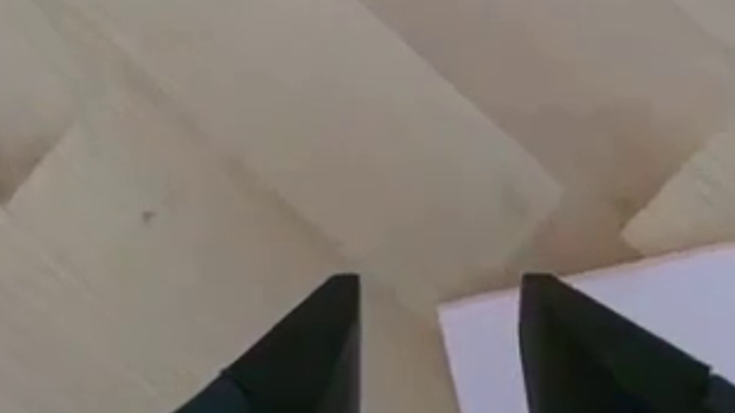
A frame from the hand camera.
Depth reading at the surface at (681, 278) (centimeters)? Round it. -> 17 cm.
please estimate depth for the surface at (276, 119)
(in centimeters) Round it. -> 19 cm.
Find the real distance, not the image one, between the surface at (570, 212) and the surface at (726, 72). (in centimeters) Round it. -> 5 cm.
